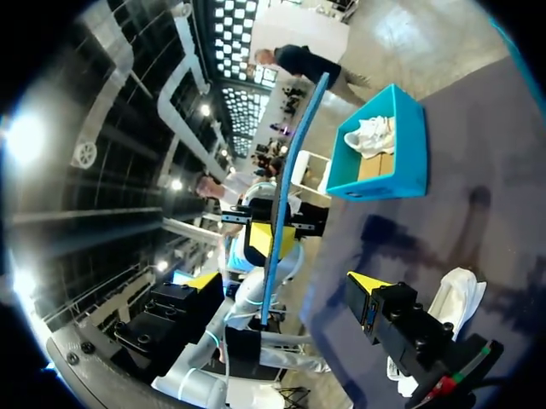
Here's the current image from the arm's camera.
Which lies at the greater depth: pixel column 405, row 114 or pixel column 199, row 223? Format: JSON

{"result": "pixel column 199, row 223"}

What is the direct line distance between pixel column 324, row 203 and pixel column 199, row 223 in meters? A rough figure will do. Format: JSON

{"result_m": 5.5}

Tell me whether pixel column 213, row 133 is closer to the camera than pixel column 188, row 72. Format: JSON

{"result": false}

Judge whether pixel column 198, row 233 lies more than 10 metres away from the camera. Format: JSON

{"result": false}

Pixel column 198, row 233 to pixel column 405, row 114, how far in meters? A rough figure will do. Format: JSON

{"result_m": 6.1}

Please report the distance between the lens and pixel column 324, row 203. I need it in meters. A rough figure will do. Format: JSON

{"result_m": 2.9}

what depth is pixel column 135, row 261 at
I need it in meters. A rough figure will do. Format: JSON

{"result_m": 4.0}

